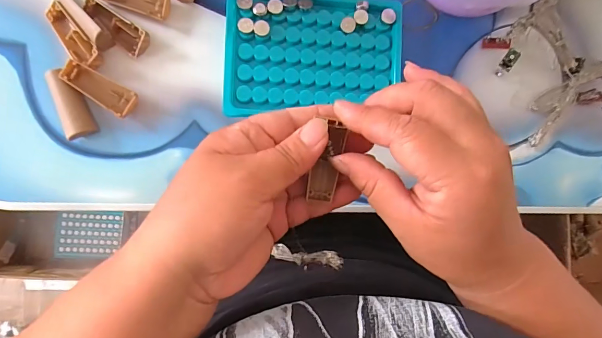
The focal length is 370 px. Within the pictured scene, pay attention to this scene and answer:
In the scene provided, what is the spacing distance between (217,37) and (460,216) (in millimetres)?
222

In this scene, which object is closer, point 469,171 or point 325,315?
point 469,171

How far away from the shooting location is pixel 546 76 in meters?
0.319

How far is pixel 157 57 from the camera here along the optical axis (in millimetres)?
286

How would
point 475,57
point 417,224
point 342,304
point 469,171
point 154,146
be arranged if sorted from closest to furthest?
point 469,171 < point 417,224 < point 342,304 < point 154,146 < point 475,57

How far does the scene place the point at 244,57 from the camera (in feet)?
0.910

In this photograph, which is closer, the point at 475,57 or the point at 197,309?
the point at 197,309

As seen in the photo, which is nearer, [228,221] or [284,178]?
[228,221]

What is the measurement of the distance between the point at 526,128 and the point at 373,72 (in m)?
0.143

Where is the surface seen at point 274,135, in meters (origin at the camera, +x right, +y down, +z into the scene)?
(-0.015, -0.019, 0.214)

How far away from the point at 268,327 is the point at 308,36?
0.678 ft

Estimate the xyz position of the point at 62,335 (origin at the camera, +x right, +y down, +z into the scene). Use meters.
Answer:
(-0.109, 0.076, 0.169)

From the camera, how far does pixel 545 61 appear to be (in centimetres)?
31.8

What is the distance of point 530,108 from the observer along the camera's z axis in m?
0.318

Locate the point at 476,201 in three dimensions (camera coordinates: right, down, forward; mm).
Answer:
(81, 15, 171)

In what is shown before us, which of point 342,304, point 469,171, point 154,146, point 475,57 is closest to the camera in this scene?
point 469,171

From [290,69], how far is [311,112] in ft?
0.236

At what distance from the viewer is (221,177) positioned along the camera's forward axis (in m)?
0.178

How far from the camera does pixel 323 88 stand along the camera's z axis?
28.3cm

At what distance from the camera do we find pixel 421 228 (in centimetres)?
19.0

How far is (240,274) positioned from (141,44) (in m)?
0.186

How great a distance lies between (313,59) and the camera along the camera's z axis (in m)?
0.284
